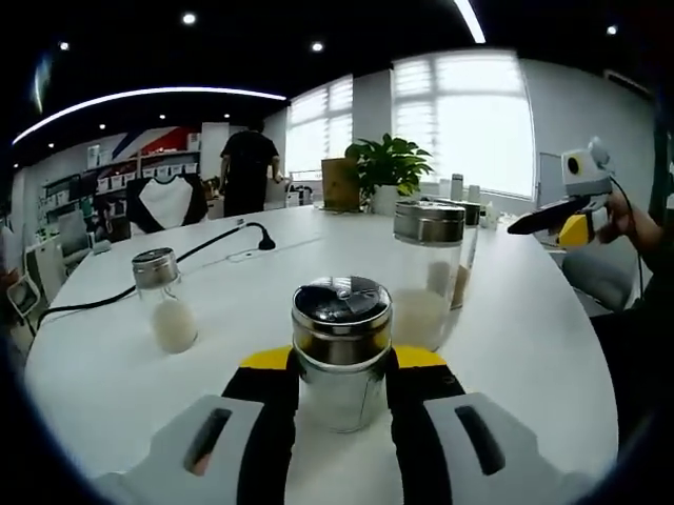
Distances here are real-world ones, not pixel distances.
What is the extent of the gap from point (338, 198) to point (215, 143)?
4.571 metres

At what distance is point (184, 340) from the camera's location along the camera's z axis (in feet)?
0.484

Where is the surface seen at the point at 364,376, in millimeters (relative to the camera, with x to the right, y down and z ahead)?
(9, 54, 83)

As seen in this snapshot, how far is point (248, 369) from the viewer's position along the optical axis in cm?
7.9

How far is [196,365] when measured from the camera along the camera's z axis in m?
0.134

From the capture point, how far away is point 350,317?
7.7cm

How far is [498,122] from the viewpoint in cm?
158.1

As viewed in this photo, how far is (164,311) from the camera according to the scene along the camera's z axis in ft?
0.434

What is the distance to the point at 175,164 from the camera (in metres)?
3.261

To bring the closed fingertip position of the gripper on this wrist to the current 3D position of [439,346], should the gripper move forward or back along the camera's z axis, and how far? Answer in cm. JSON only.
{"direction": "forward", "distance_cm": 4.7}

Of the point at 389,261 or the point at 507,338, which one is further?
the point at 389,261

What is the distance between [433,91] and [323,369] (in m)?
2.876

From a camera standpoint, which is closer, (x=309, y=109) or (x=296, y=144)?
(x=309, y=109)

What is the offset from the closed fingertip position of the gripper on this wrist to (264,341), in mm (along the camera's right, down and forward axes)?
(-69, 32, 54)

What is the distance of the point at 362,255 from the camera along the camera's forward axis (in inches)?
16.32

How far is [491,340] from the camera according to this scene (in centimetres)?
16.8

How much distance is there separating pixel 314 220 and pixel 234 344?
62.5cm

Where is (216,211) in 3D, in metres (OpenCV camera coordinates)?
(-1.546, -0.460, 2.320)

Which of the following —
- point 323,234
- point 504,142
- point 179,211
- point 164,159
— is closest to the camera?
point 323,234

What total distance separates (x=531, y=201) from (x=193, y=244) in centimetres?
250.9

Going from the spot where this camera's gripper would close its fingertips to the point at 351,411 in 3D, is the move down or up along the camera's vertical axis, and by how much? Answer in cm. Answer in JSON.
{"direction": "down", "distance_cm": 3.1}

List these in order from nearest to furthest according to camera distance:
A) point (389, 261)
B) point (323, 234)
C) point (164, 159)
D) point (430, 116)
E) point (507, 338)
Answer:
point (507, 338) → point (389, 261) → point (323, 234) → point (430, 116) → point (164, 159)

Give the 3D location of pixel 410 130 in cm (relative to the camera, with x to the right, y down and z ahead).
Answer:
(78.7, -143.1, 229.7)

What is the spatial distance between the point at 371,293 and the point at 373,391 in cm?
5.2

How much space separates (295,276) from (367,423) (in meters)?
0.242

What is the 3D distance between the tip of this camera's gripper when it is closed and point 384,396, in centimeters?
5.8

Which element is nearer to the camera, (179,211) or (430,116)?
(179,211)
